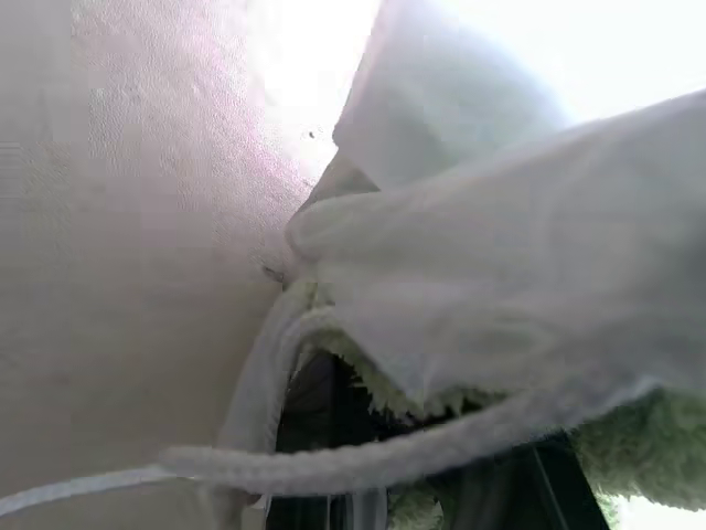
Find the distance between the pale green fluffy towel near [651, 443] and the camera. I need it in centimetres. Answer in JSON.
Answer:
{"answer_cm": 6.6}
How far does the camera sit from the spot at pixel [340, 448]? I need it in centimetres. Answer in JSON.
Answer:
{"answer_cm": 6.6}
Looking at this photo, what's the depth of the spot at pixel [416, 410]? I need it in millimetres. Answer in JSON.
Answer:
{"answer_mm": 69}
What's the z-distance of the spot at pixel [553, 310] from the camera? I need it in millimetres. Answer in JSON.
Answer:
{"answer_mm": 67}
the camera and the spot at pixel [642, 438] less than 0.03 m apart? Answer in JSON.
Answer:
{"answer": false}
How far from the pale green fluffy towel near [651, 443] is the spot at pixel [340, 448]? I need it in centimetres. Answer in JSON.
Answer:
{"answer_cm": 4.8}
